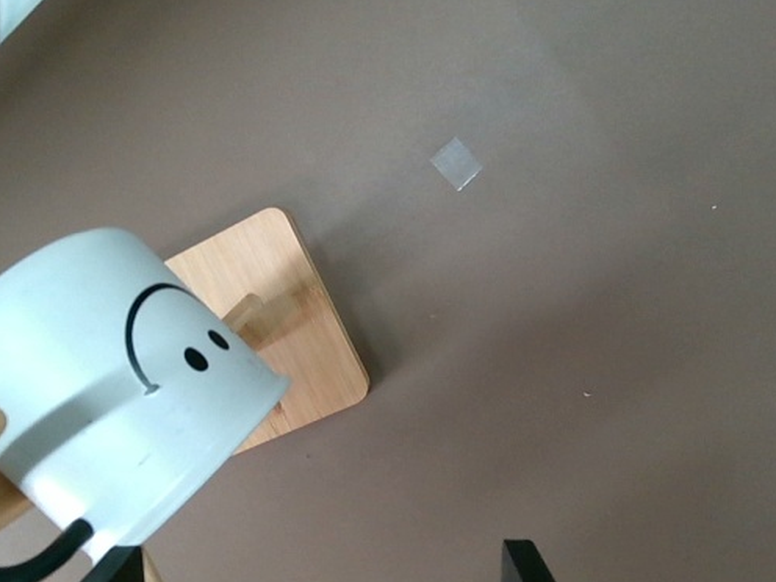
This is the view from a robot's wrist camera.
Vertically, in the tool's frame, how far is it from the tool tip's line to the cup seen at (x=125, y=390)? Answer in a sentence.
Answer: To bring the jaws onto the cup seen at (x=125, y=390) vertically in the wrist view, the gripper should travel 4.1 centimetres up.
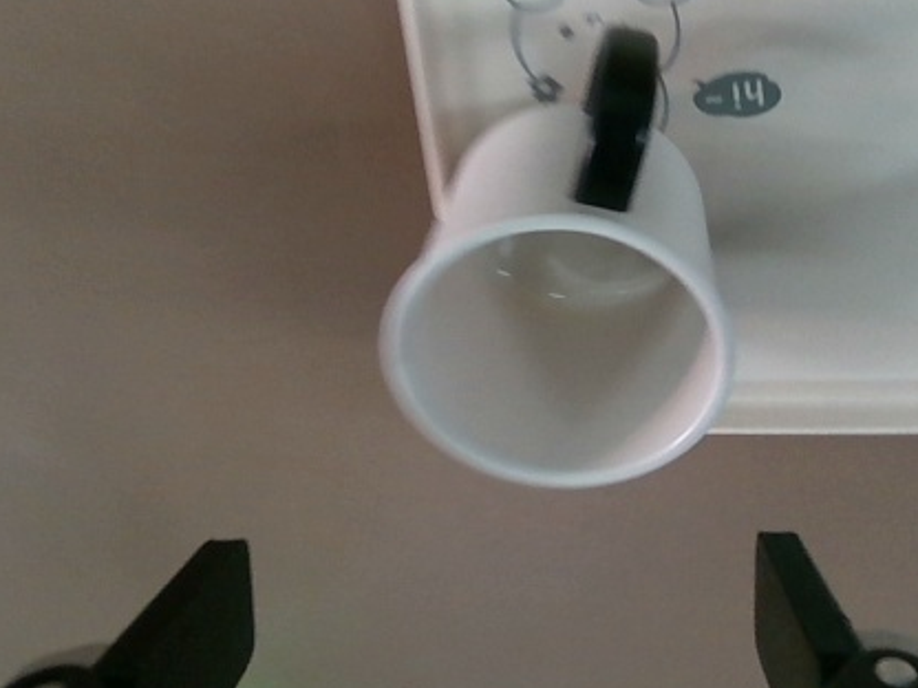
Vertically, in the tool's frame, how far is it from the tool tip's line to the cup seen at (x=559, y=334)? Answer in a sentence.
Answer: To bring the jaws onto the cup seen at (x=559, y=334) vertically in the wrist view, the gripper should travel 1.1 centimetres up.
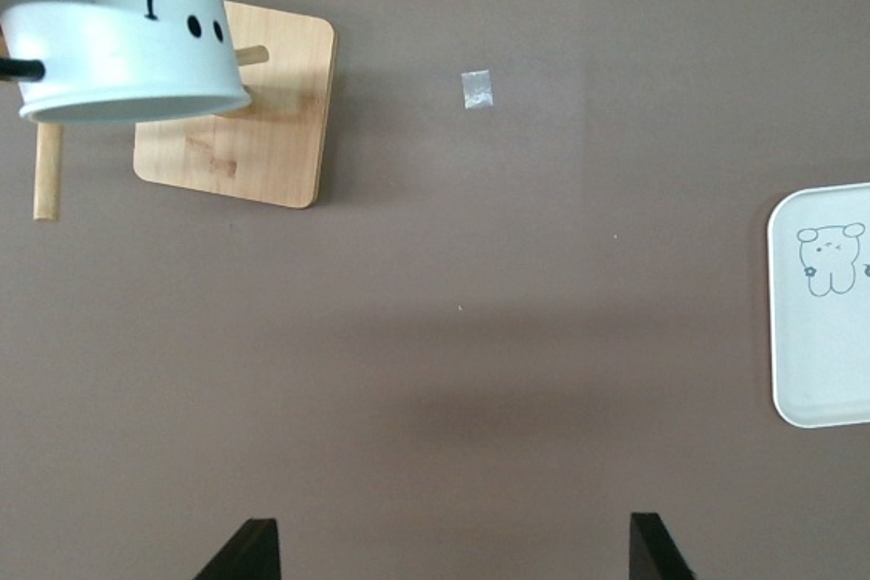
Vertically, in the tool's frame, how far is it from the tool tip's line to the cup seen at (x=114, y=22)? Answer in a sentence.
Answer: To bring the jaws onto the cup seen at (x=114, y=22) vertically in the wrist view, the gripper should travel 16.9 centimetres up.
